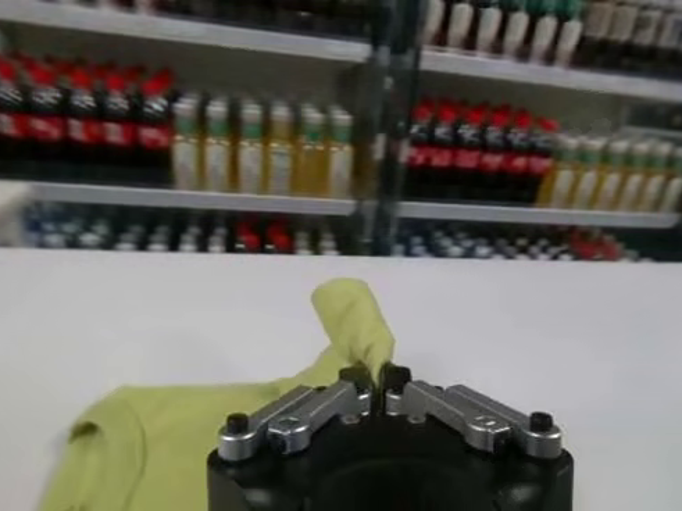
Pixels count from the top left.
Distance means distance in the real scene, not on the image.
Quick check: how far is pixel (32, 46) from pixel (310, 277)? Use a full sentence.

From pixel (32, 46) to pixel (310, 277) it is 43.7 in.

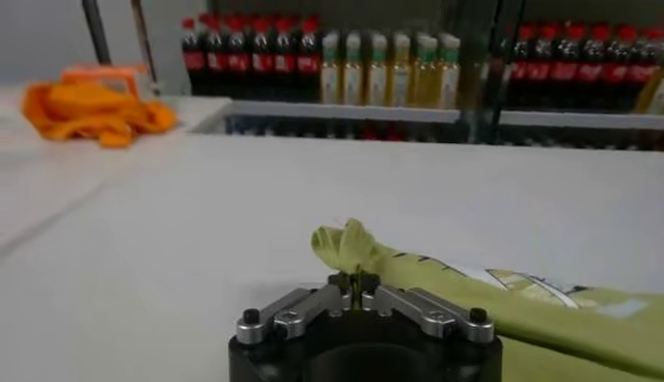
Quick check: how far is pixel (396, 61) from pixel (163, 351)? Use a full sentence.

From pixel (396, 61) to pixel (163, 351) it is 38.4 in.

